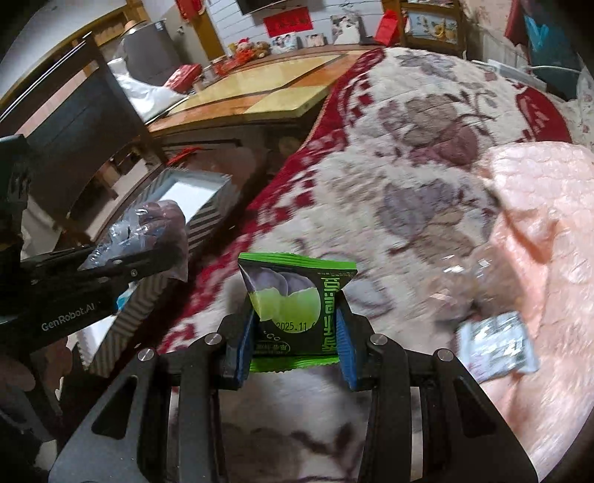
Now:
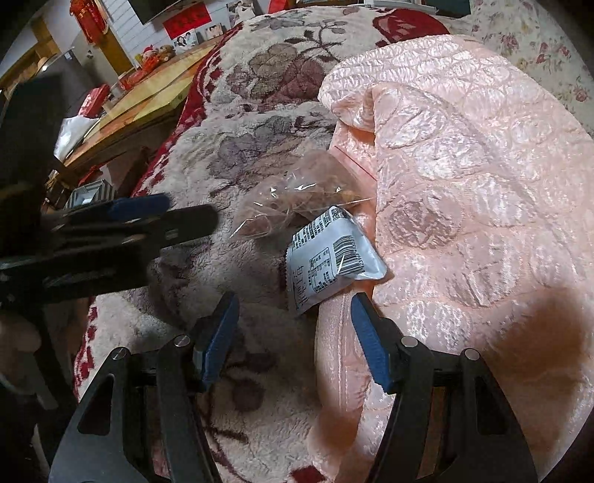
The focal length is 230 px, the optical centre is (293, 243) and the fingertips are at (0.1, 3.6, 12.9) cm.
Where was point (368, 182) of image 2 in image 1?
[529, 289]
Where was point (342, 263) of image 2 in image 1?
[516, 360]
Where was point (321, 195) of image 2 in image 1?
[502, 297]
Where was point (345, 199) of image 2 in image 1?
[516, 304]
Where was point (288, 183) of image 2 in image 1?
[475, 277]
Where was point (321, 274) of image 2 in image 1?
[501, 365]
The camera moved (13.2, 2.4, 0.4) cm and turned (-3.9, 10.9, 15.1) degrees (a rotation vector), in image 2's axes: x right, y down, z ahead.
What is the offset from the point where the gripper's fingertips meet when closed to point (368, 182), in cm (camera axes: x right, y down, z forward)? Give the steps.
Match in image 1: (529, 289)
Lens distortion: too large to triangulate
Depth ≈ 15.3 cm
Right of the camera ≈ 5.3 cm
Down from the camera ≈ -4.4 cm
From the fingertips = (right, down, depth) − fingertips = (5.3, -4.4, 15.3) − (0.1, 3.6, 12.9) = (5.2, -8.0, 2.4) cm
Between the fingers? no
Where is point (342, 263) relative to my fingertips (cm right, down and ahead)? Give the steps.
Match in image 1: (516, 360)
Lens distortion: too large to triangulate
Depth ≈ 11.7 cm
Right of the camera = (x − centre x) × depth ÷ focal length = (342 − 293) × 11.7 ÷ 230 = 2.5 cm
Down from the camera = (y − centre y) × depth ÷ focal length = (263 − 243) × 11.7 ÷ 230 = 1.0 cm
From the fingertips = (right, down, depth) − fingertips = (2.5, 1.0, 11.7) − (0.1, 3.6, 12.9) = (2.4, -2.6, -1.2) cm
Between the fingers? no
